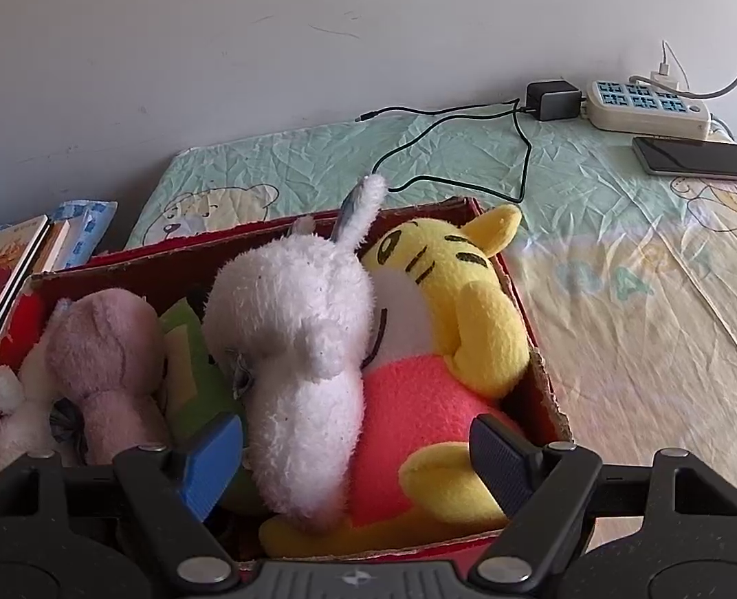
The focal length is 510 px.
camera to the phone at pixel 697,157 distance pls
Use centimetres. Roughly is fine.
about 51 centimeters
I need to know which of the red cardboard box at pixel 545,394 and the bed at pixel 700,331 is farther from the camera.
the bed
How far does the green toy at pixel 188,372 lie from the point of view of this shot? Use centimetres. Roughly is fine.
about 24 centimeters
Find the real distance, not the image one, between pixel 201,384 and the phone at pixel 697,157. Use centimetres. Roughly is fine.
about 58 centimeters
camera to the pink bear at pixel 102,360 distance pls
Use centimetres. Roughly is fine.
about 21 centimeters
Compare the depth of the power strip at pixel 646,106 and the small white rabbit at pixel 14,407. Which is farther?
the power strip
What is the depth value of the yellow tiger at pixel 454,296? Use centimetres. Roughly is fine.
about 22 centimeters
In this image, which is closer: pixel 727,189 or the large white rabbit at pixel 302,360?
the large white rabbit at pixel 302,360
